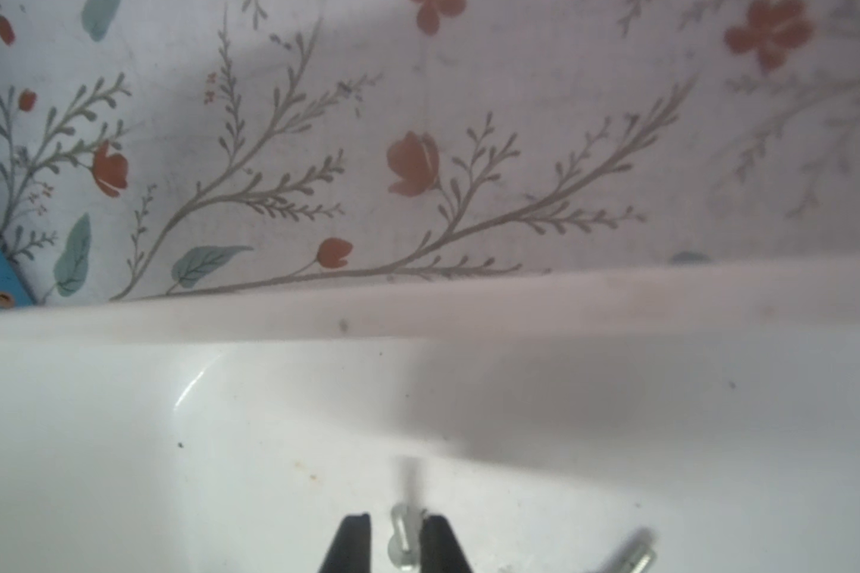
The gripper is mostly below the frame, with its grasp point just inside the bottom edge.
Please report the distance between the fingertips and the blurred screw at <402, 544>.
3.0cm
